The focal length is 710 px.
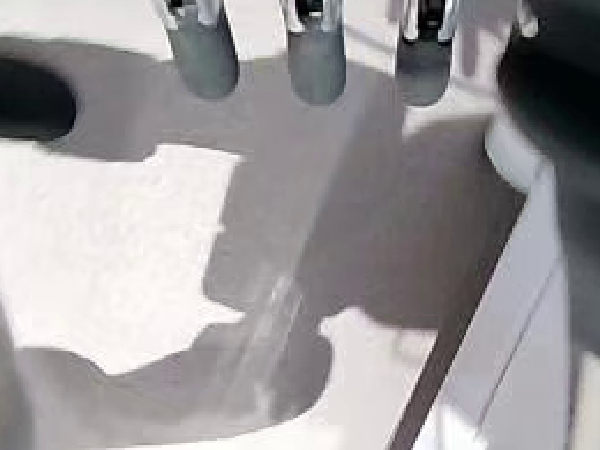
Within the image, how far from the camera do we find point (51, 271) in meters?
0.68

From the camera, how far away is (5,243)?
0.67 meters

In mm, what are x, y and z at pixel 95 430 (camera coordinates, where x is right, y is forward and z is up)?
(-210, 723, -210)

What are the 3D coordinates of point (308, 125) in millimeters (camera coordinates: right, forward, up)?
(7, 727, 100)

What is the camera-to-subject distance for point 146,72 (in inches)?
26.67

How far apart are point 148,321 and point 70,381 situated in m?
0.10

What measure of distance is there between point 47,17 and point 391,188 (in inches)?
14.06

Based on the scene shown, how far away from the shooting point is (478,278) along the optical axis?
2.623ft

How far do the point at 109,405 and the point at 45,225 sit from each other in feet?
0.63

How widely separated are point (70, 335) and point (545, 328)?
0.45 meters

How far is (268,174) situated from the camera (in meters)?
0.73

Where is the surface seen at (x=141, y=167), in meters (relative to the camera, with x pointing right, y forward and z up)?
(-0.150, 0.691, 0.054)

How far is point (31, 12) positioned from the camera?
0.64 metres

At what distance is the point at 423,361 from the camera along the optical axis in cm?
80.9

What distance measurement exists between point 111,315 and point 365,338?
27.4cm

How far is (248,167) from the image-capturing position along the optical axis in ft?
2.36

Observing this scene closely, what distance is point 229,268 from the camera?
2.406 feet

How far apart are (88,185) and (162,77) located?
0.12 m
